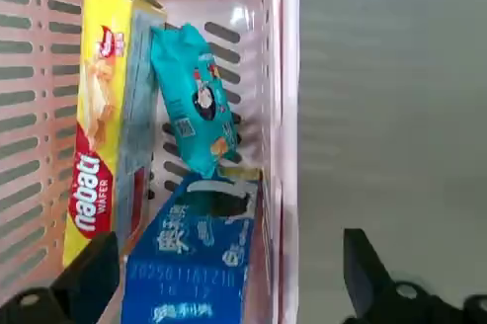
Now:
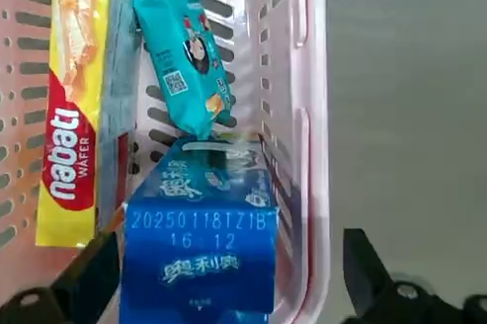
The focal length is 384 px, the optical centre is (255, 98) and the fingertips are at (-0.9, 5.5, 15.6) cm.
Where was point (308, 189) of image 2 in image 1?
[280, 245]
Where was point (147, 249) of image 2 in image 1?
[141, 294]
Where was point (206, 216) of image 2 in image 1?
[188, 271]
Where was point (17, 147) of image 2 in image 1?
[50, 181]
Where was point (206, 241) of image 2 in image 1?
[187, 292]
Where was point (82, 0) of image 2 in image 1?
[104, 67]
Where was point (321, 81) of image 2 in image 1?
[292, 159]
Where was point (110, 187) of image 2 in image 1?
[125, 217]
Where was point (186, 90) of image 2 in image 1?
[193, 134]
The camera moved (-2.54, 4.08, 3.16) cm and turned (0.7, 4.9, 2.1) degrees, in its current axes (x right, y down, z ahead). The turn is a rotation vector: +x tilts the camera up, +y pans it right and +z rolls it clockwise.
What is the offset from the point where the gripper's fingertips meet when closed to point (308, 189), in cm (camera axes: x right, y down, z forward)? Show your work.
Match in image 1: (280, 245)
Lens distortion: small
Corrected for the turn = (280, 245) rotated by (-0.7, -4.9, -2.1) degrees = (253, 250)
Disparity in y = 250 - 189 = 61 px
Pixels from centre = 250 - 98 = 152 px
Depth = (focal length × move down - pixels from centre × move ahead) / disparity = (384 × 4.08 - 152 × 3.16) / 61 = (1566.72 - 480.32) / 61 = 1086.4 / 61 = 17.8 cm
Right of the camera = (x - centre x) × depth / focal length = (308 - 255) × 17.8 / 384 = 2.5 cm
Down from the camera = (y - centre y) × depth / focal length = (189 - 98) × 17.8 / 384 = 4.2 cm
Offset = (right, down, depth) - fingertips = (2.5, 4.2, 17.8) - (-0.9, 5.5, 15.6) = (3.4, -1.3, 2.2) cm
If I closed now, would that point be between the fingertips? no
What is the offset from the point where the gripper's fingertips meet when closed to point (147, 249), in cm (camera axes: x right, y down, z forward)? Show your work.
Match in image 1: (141, 294)
Lens distortion: small
Corrected for the turn = (141, 294) rotated by (-0.7, -4.9, -2.1) degrees = (111, 311)
Disparity in y = 311 - 249 = 62 px
Pixels from centre = 311 - 98 = 213 px
Depth = (focal length × move down - pixels from centre × move ahead) / disparity = (384 × 4.08 - 213 × 3.16) / 62 = (1566.72 - 673.08) / 62 = 893.64 / 62 = 14.4 cm
Right of the camera = (x - centre x) × depth / focal length = (147 - 255) × 14.4 / 384 = -4.0 cm
Down from the camera = (y - centre y) × depth / focal length = (249 - 98) × 14.4 / 384 = 5.7 cm
Offset = (right, down, depth) - fingertips = (-4.0, 5.7, 14.4) - (-0.9, 5.5, 15.6) = (-3.1, 0.2, -1.2) cm
If I closed now, would that point be between the fingertips? maybe
